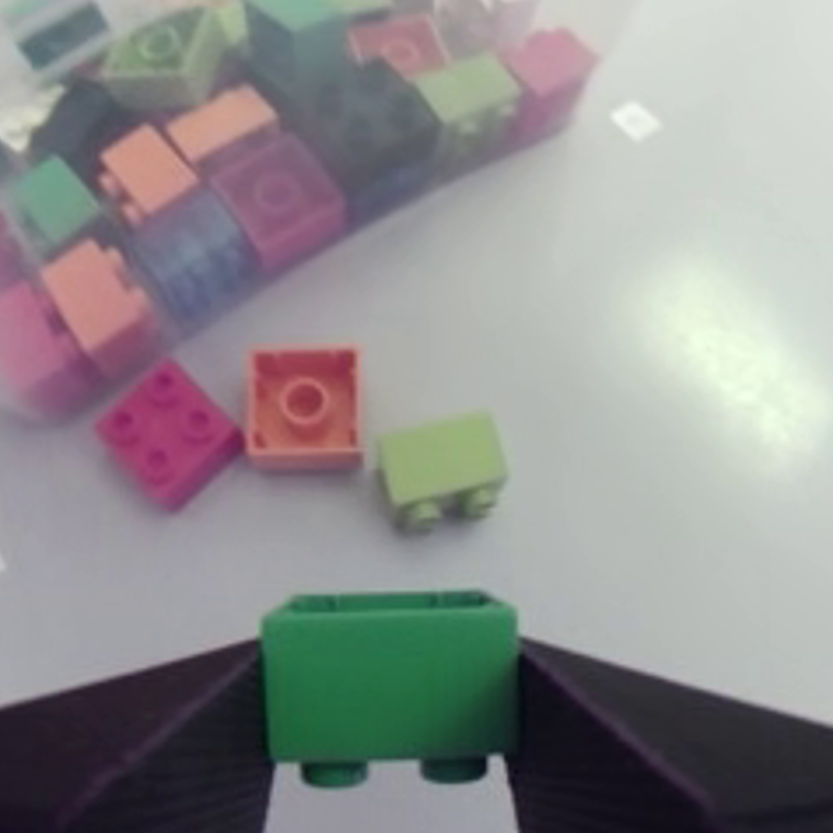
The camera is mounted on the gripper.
**Question:** 2 centimeters of clearance, enough for the green brick at (442, 463)? Yes or no?
**Answer:** no

**Question:** Distance, the green brick at (442, 463) to the magenta brick at (278, 190)? Use centimeters. Digits only.
**Answer:** 8.4

**Question:** Tell me the distance between the camera and the green brick at (442, 463). Use centimeters. Digits only.
**Answer:** 20.6

